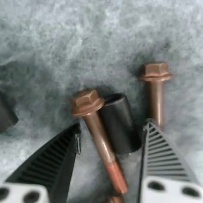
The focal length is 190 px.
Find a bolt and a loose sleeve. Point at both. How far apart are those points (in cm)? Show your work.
Bolt: at (98, 135), depth ≈ 11.7 cm
Loose sleeve: at (121, 122), depth ≈ 11.4 cm
Offset across the image ≈ 1.6 cm
Depth offset = 11.7 - 11.4 = 0.3 cm
Distance = sqrt(offset across the image^2 + depth offset^2) = sqrt(1.6^2 + 0.3^2) = 1.6 cm
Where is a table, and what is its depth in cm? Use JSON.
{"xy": [81, 33], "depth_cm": 11.0}
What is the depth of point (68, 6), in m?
0.107
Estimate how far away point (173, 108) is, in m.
0.126
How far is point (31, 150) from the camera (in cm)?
11.5
